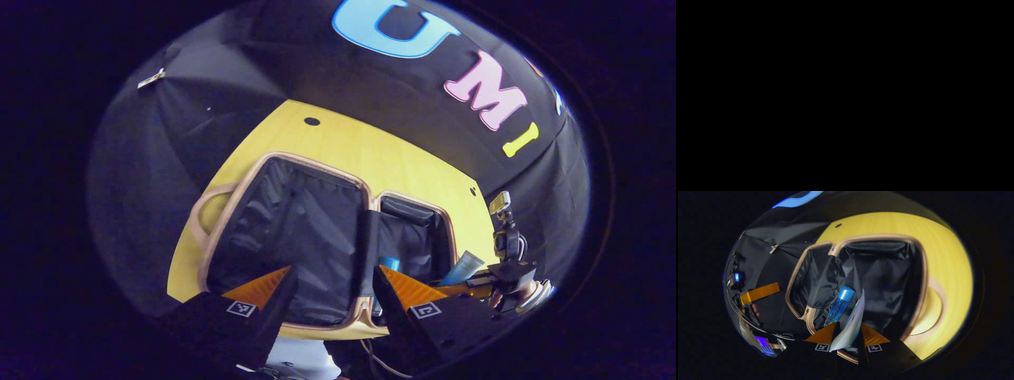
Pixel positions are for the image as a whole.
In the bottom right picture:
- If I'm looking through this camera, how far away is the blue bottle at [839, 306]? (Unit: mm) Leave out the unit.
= 208
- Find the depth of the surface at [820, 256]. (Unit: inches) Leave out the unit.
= 10.7
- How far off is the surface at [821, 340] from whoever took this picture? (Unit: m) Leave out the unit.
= 0.071
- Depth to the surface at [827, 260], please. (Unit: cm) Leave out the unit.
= 22.4
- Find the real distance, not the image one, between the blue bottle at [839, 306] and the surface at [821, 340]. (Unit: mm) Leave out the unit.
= 138
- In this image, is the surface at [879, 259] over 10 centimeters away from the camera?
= Yes.
